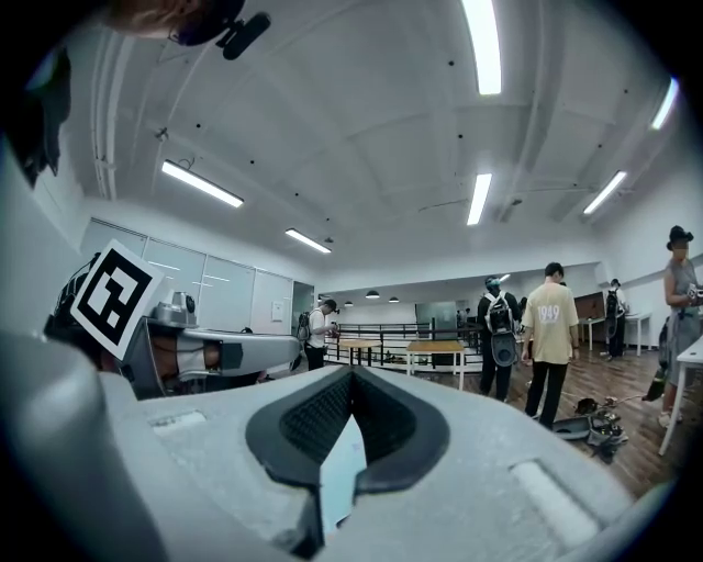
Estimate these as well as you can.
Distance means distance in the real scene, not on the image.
**Question:** I want to know how far pixel <225, 296> is from pixel <364, 175>.
**Answer:** 3.36 m.

**Question:** Compare pixel <483, 248> with pixel <225, 296>: which one is closer to the camera?
**Answer:** Pixel <225, 296>.

**Question:** Compute the norm of the vector from pixel <439, 149> to pixel <243, 254>.
**Answer:** 4.05 m.

**Question:** In the actual world, pixel <484, 231> is how far from pixel <270, 327>?
**Answer:** 5.48 m.

**Question:** Estimate how far from the lens pixel <270, 327> is.
**Answer:** 3.46 m.

**Question:** Which is at less depth: pixel <364, 175> or pixel <243, 254>?
**Answer:** Pixel <364, 175>.

**Question:** Distance of pixel <439, 149> from the lens?
**Answer:** 1.93 m.

**Question:** Tell me the distance from the camera to pixel <484, 231>.
**Answer:** 3.25 m.

